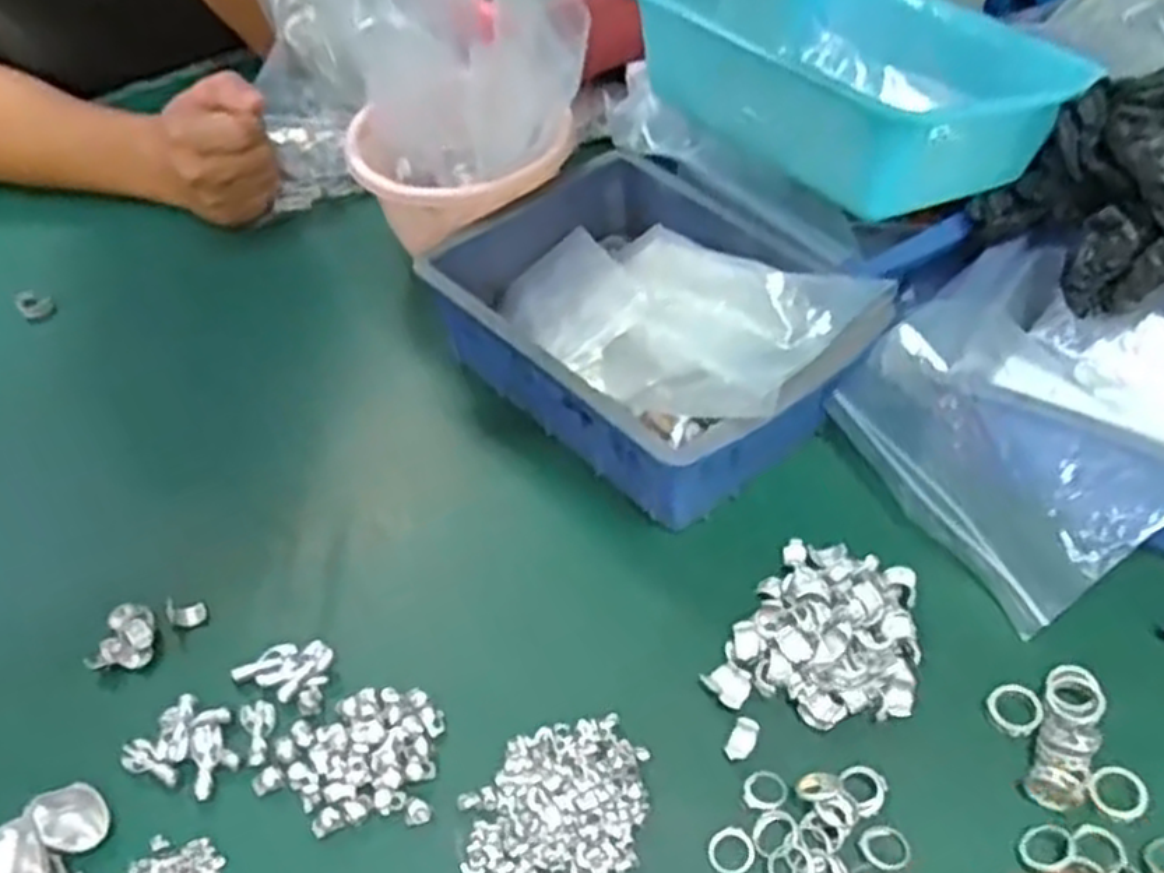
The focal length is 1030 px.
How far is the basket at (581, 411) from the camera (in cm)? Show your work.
Edge pixels: (519, 203), (808, 439)
Physical size ≈ 22.9 cm
Size in the image = √((808 − 519)² + (439 − 203)²) = 373 px
Distance = focal length × physical size ÷ size in the image = 1030 × 22.9 ÷ 373 = 63.2 cm
